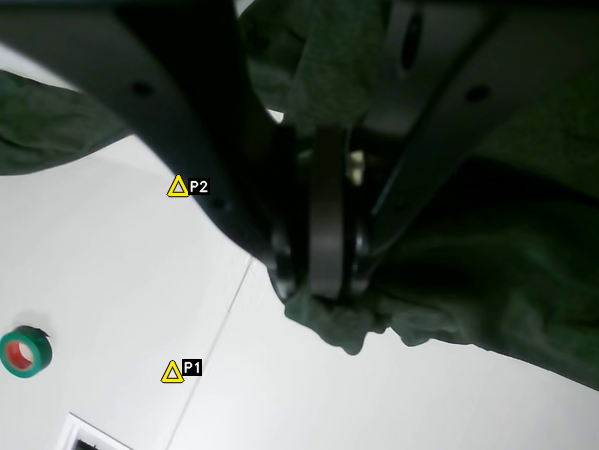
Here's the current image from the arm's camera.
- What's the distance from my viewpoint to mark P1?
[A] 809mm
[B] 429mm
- B
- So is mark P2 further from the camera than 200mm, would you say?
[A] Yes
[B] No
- A
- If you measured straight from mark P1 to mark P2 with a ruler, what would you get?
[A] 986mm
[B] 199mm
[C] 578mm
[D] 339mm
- B
